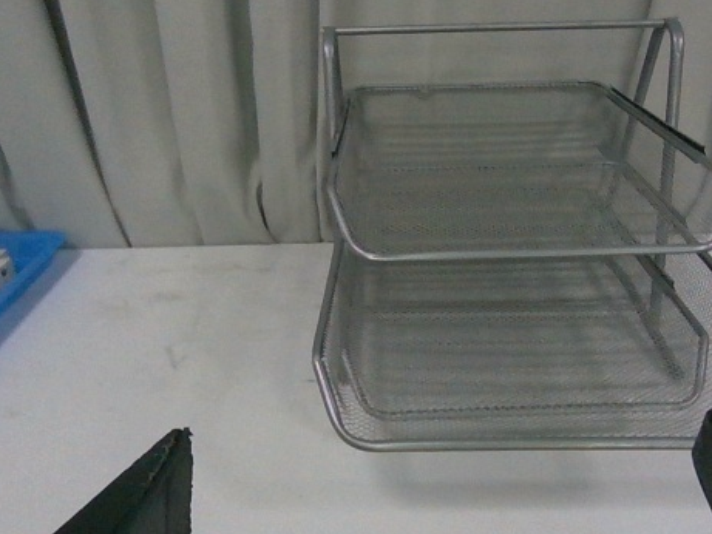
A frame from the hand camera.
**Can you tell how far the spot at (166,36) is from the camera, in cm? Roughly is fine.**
around 63 cm

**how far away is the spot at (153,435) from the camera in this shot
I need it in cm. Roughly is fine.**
around 49 cm

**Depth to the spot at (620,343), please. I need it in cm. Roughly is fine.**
around 55 cm

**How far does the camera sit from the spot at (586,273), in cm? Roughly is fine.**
around 66 cm

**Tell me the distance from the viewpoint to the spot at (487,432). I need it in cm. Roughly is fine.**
around 33 cm

